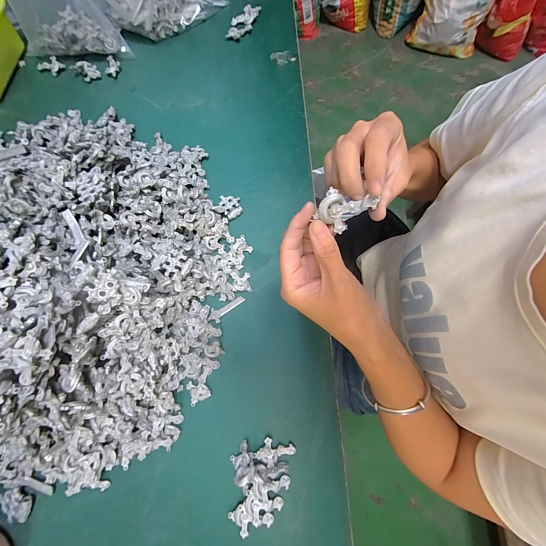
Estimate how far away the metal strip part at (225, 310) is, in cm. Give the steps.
Endpoints: (210, 319), (240, 296)
Real size ~ 5.5 cm
Size in pixels = sqrt((240 - 210)**2 + (319 - 296)**2) = 38 px
Focal length ~ 250 px
Depth = focal length * real size / size in pixels = 250 * 5.5 / 38 = 36.2 cm
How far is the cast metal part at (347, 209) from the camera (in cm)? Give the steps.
Endpoints: (312, 219), (379, 198)
Real size ~ 5.4 cm
Size in pixels = sqrt((379 - 312)**2 + (219 - 198)**2) = 70 px
Depth = focal length * real size / size in pixels = 250 * 5.4 / 70 = 19.3 cm
